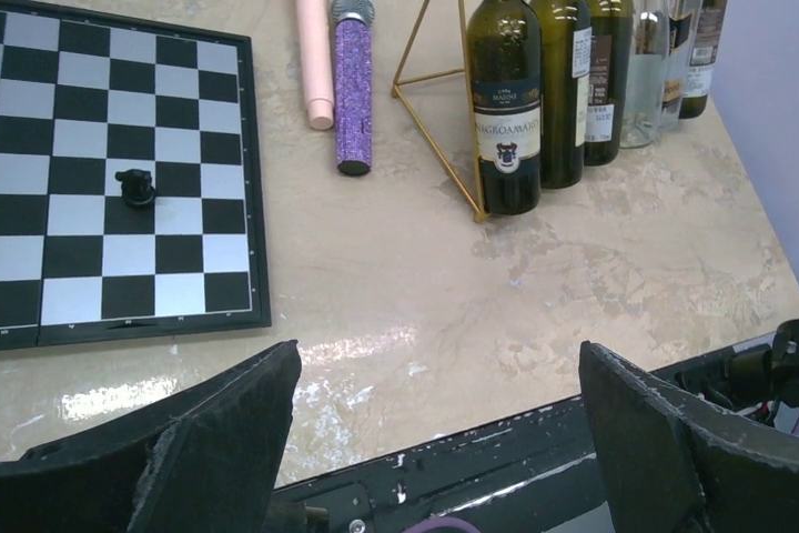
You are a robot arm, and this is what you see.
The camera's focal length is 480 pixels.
**Question:** 160 millimetres forward along the gripper axis — would that still leave it short of the rack at <475, 194>?
a. No
b. Yes
**Answer:** b.

**Question:** From this vantage point, how far off is the green labelled bottle at <504, 39>?
a. 910 millimetres
b. 211 millimetres
c. 439 millimetres
**Answer:** c.

**Question:** how much do we shift the wrist sideways to center the fingers on the green labelled bottle at <504, 39>
a. 46 millimetres left
b. 46 millimetres right
**Answer:** b.

